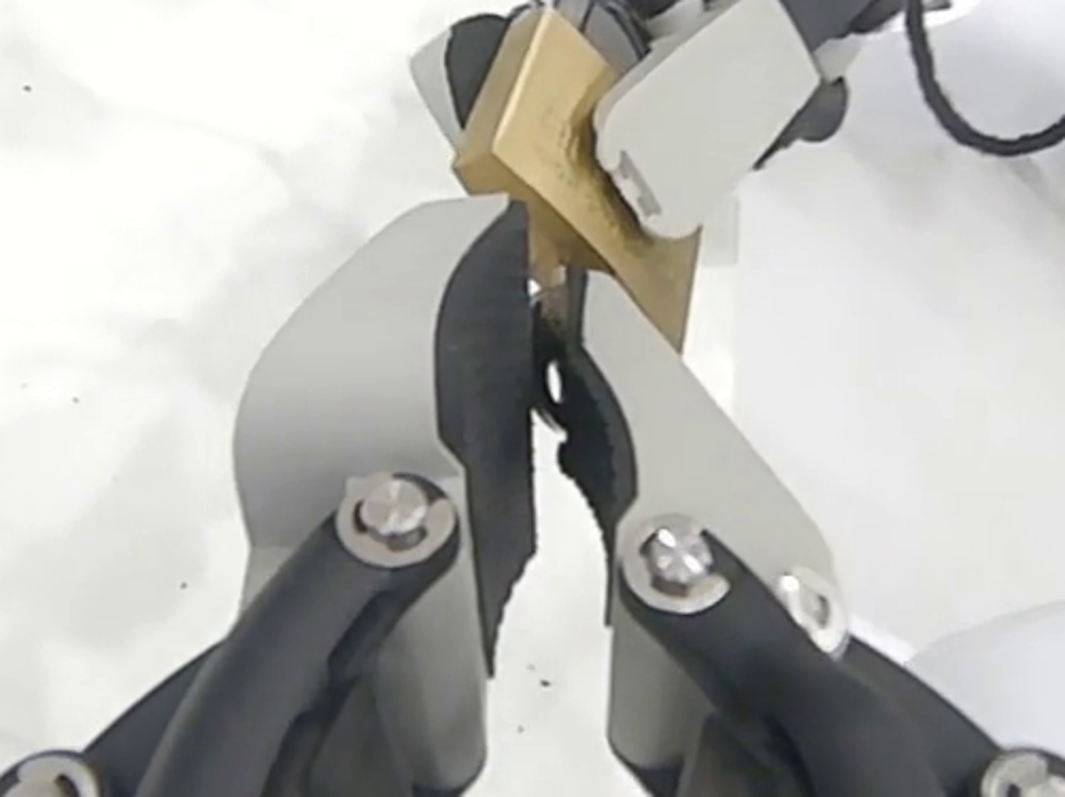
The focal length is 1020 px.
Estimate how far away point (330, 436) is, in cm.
9.8
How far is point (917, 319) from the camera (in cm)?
209.0
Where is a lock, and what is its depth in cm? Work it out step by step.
Pixel: (555, 143)
Edges: (490, 71), (690, 296)
Span in the image = sqrt((690 - 490)^2 + (296 - 71)^2) = 301 px
True span: about 4.3 cm
Distance = focal length * true span / span in the image = 1020 * 4.3 / 301 = 14.6 cm
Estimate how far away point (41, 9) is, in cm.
31.3
